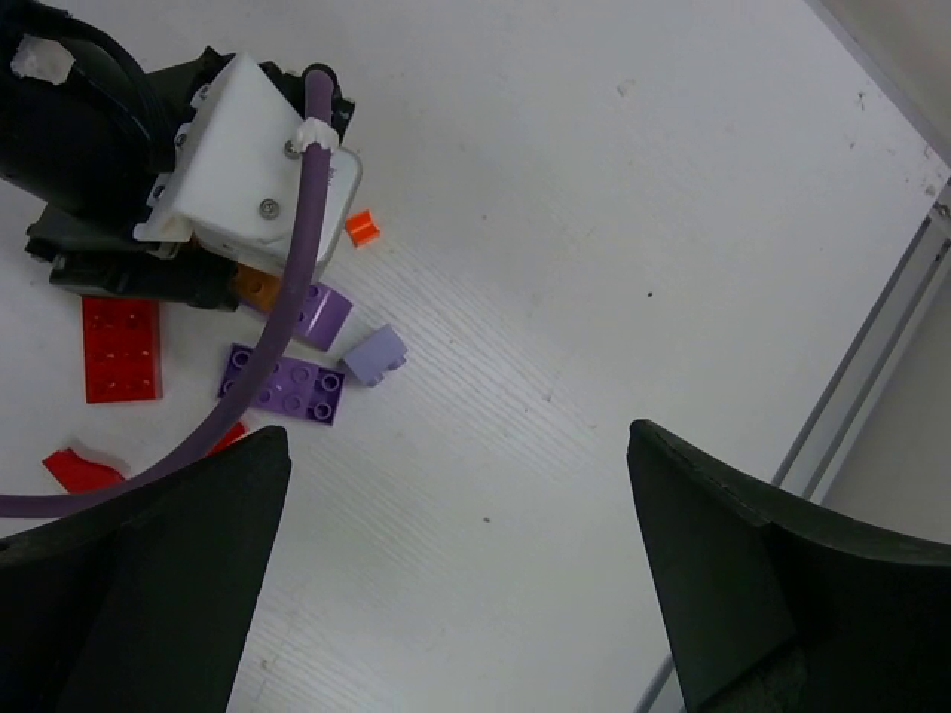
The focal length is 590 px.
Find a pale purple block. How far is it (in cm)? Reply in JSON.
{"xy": [378, 355], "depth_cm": 32.3}
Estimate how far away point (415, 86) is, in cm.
36.8
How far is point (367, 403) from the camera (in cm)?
35.0
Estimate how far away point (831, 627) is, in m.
0.06
